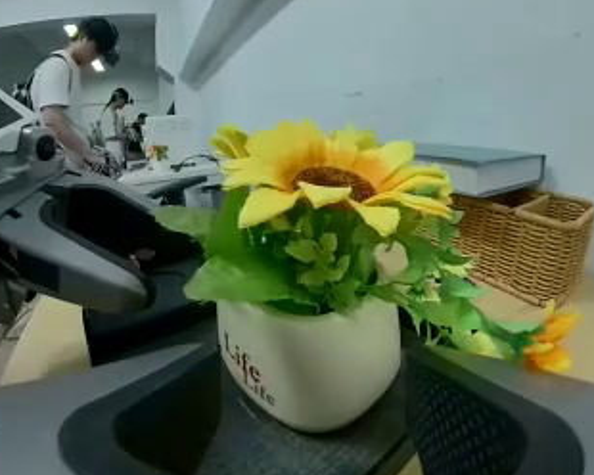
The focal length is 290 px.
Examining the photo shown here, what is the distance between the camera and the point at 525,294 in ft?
0.843

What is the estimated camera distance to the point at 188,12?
5.047 feet

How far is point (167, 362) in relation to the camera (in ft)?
0.253

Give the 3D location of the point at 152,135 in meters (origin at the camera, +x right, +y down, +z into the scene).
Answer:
(-0.723, -0.493, 1.302)

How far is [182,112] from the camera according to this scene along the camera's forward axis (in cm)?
264.0

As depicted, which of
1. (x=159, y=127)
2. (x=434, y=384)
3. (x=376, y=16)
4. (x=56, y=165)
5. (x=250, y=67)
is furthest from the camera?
(x=159, y=127)

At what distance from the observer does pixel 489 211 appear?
0.910ft

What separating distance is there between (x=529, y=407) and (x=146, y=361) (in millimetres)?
97

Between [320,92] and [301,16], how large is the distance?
26.6 cm

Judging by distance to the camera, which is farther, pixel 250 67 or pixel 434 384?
pixel 250 67

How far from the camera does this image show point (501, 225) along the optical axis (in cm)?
26.8

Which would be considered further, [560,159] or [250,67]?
[250,67]

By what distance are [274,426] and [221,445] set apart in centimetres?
3.4

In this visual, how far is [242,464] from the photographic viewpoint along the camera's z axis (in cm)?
14.5

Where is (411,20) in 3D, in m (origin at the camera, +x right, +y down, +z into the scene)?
(0.208, -0.395, 0.421)

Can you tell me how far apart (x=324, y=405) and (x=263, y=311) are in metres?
0.062

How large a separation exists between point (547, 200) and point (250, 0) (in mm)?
1302

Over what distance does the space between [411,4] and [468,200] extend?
1.310ft

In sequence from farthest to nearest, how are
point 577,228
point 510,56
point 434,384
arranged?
point 510,56 > point 577,228 > point 434,384

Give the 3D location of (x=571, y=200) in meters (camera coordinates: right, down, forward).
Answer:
(0.339, -0.037, 0.272)

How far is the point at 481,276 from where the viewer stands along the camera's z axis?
30.4 centimetres

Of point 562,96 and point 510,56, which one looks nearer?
point 562,96

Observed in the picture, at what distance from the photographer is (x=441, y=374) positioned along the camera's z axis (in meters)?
0.075
